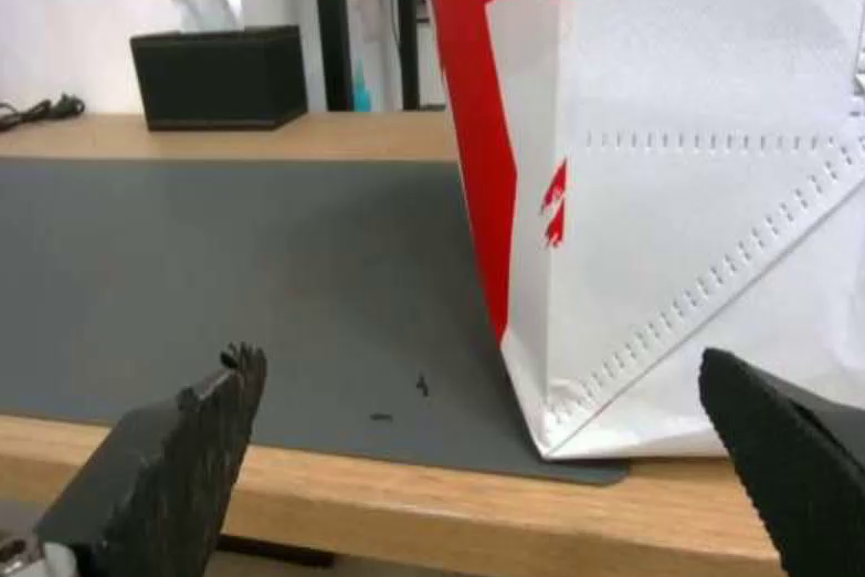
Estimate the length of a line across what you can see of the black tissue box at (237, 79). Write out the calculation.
Real size: about 22.7 cm
Edges: (139, 85), (303, 76)
Apparent size = sqrt((303 - 139)^2 + (85 - 76)^2) = 164 px
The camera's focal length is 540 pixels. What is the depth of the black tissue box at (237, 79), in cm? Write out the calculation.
Depth = focal length * real size / apparent size = 540 * 22.7 / 164 = 74.7 cm
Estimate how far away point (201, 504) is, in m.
0.099
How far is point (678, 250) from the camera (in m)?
0.191
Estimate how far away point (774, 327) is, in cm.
19.2
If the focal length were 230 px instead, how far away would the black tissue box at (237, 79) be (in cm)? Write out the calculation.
Depth = focal length * real size / apparent size = 230 * 22.7 / 164 = 31.8 cm
